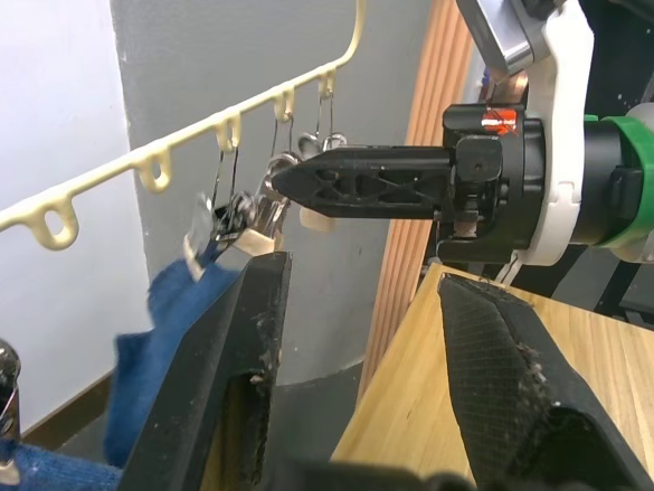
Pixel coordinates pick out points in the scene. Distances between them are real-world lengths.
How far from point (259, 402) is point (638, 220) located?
5.88 inches

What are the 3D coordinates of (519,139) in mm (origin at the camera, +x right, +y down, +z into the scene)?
(67, -37, 152)

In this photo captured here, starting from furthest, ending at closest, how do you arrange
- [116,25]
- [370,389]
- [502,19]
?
[116,25], [370,389], [502,19]

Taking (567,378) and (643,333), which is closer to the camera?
(567,378)

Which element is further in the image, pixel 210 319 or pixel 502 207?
pixel 502 207

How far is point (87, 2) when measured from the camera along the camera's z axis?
0.763m

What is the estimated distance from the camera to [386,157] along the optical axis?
0.163 metres

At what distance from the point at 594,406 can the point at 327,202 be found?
12.7cm

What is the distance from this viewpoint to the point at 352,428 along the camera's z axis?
0.379 meters

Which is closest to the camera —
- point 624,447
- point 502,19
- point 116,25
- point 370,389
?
point 624,447

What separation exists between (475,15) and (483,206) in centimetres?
6.5

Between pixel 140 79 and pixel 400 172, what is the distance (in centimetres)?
75.6

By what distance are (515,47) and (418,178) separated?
0.053 meters

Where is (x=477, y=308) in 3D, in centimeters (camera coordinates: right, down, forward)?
(2.9, 1.2, 8.3)

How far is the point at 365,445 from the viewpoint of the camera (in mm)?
361

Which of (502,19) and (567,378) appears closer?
(567,378)

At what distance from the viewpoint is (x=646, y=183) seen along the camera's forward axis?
0.144m

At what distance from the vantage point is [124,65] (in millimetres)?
773

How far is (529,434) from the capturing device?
0.062 meters

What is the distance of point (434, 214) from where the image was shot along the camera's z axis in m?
0.167

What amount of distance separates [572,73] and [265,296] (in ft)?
0.431

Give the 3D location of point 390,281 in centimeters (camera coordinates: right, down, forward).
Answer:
(7.8, 4.4, 53.9)

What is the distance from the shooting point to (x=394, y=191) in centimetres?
16.6
